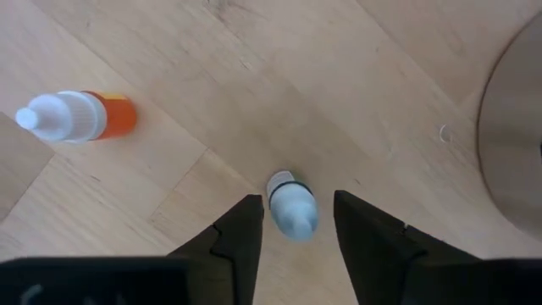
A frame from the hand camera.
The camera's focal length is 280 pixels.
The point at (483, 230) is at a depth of 13.9 centimeters.
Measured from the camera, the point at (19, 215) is 12.8 centimeters away.
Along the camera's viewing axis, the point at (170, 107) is 12.4 centimeters out.
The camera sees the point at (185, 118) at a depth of 12.5 centimeters.
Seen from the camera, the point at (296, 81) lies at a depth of 12.4 centimeters.
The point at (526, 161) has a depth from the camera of 10.9 centimeters.
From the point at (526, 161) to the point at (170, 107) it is 15.1 centimeters.
